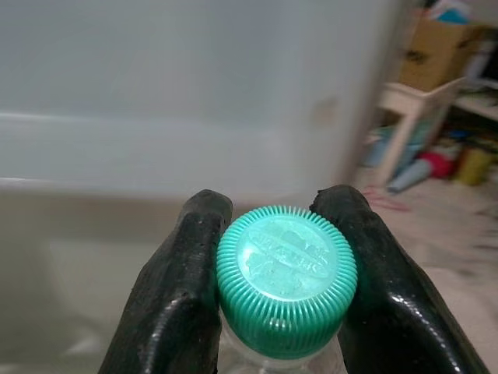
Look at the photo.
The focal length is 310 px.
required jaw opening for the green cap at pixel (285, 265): 0.03 meters.
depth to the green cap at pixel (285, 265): 0.07 meters.
